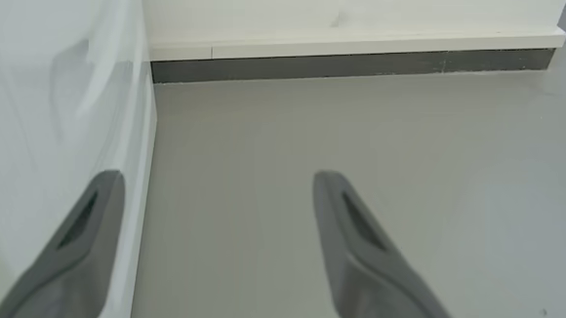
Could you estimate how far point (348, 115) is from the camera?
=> Point (348, 115) sits about 80.3 cm away.
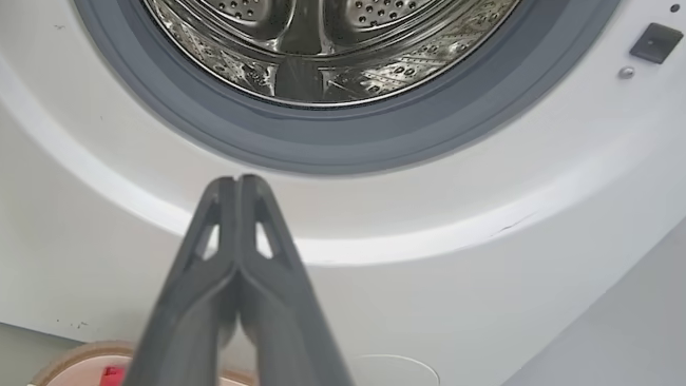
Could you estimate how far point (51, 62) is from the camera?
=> Point (51, 62) sits about 33.6 cm away.
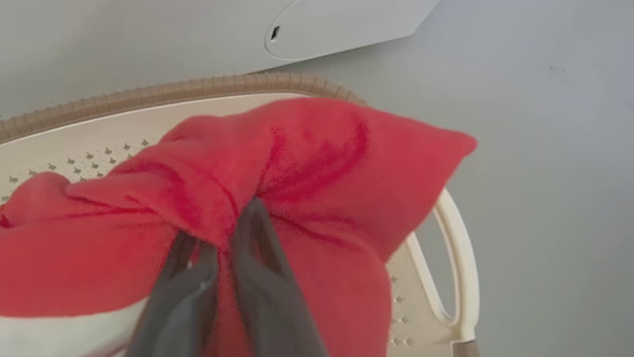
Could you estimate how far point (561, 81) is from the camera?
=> Point (561, 81) sits about 52.9 cm away.
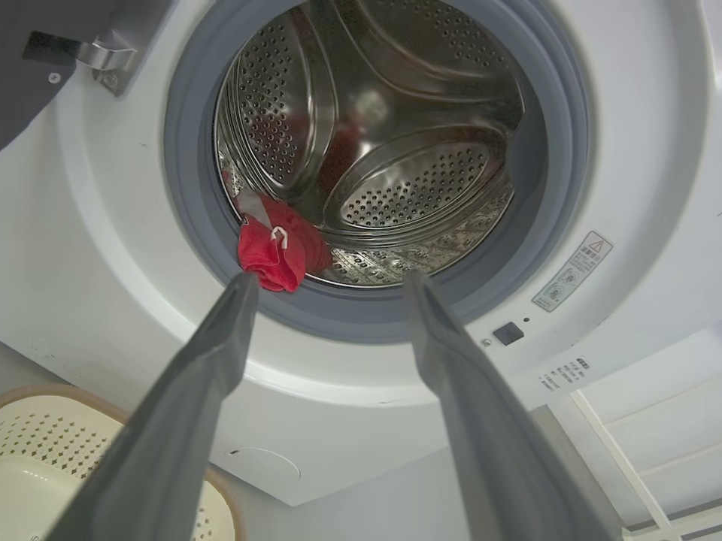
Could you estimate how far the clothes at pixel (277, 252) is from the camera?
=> The clothes at pixel (277, 252) sits about 38.7 cm away.
